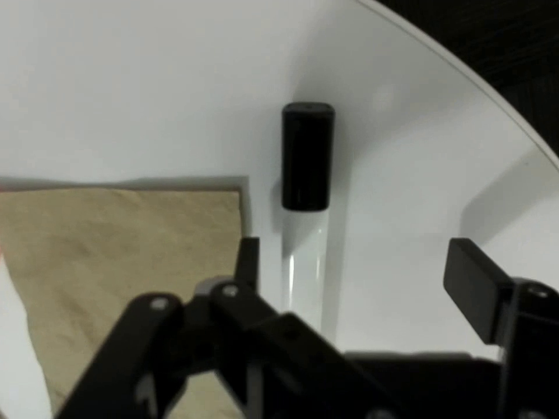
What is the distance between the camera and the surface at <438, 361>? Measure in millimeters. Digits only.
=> 95
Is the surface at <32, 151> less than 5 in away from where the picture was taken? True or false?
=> False
